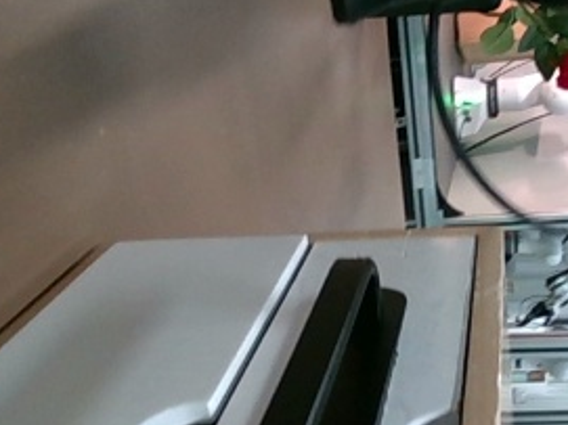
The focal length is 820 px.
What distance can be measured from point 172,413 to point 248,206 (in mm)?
410

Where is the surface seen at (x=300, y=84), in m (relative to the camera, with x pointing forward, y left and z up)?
(0.857, -0.020, 0.132)

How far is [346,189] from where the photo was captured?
3.483ft

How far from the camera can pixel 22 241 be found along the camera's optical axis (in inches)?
15.29

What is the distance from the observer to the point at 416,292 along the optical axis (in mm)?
341

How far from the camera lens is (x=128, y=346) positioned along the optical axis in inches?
13.01

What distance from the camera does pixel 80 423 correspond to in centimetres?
28.5

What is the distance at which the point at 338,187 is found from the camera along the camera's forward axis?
3.346 ft

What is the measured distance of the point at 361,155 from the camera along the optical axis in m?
1.171

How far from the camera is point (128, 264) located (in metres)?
0.410

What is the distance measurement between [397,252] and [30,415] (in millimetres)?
173

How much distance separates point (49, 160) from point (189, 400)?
0.173 m

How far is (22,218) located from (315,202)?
0.540m

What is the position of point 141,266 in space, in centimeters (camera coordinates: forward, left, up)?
(40.5, 6.5, -2.6)

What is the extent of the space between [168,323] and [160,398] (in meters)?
0.057

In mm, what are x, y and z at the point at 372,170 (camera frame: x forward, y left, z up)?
(1265, -139, 65)

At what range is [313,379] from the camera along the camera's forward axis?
0.231 m
